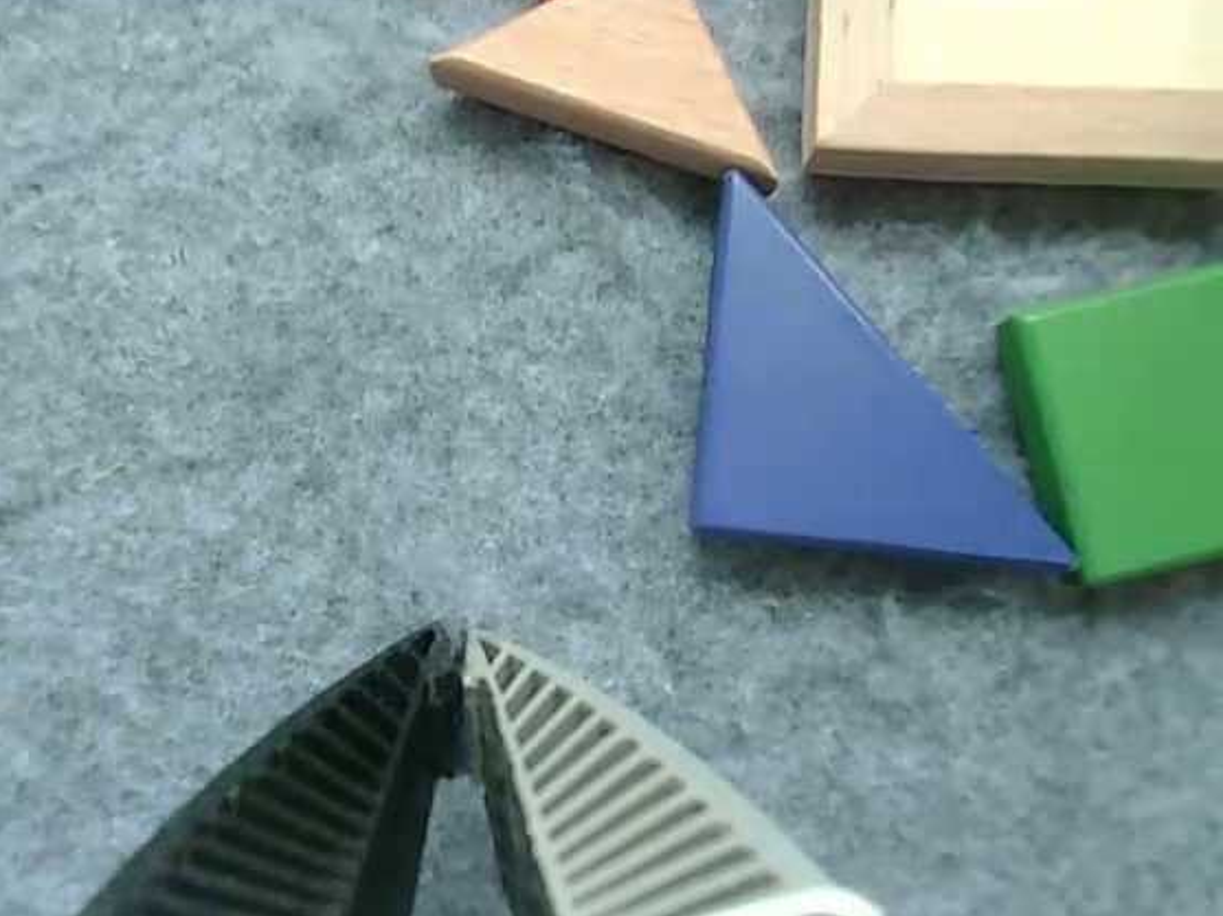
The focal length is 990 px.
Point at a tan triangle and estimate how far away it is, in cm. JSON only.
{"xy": [607, 73], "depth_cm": 12.7}
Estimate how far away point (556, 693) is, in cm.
11.0
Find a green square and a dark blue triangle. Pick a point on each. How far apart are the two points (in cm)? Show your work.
Green square: at (1138, 411), depth ≈ 12.0 cm
Dark blue triangle: at (820, 411), depth ≈ 12.2 cm
Difference across the image ≈ 3.8 cm
Depth difference = 12.2 - 12.0 = 0.2 cm
Straight-line distance = √(difference across the image² + depth difference²) = √(3.8² + 0.2²) = 3.8 cm
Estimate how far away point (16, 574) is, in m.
0.137
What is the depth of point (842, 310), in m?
0.123
